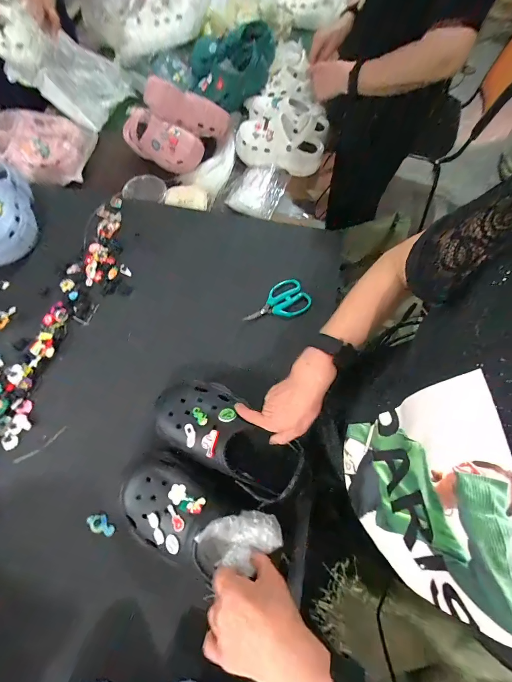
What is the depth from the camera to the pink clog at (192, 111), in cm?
97.8
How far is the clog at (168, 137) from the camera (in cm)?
94.5
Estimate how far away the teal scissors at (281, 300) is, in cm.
63.7
